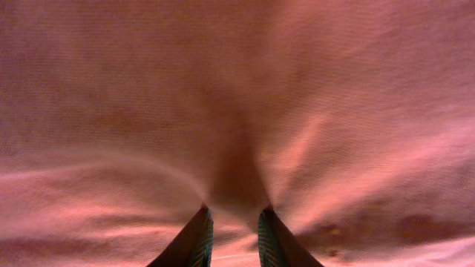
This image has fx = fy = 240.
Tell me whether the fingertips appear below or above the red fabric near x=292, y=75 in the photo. Below.
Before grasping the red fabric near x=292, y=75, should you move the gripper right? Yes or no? Yes.
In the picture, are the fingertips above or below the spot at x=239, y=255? Above.
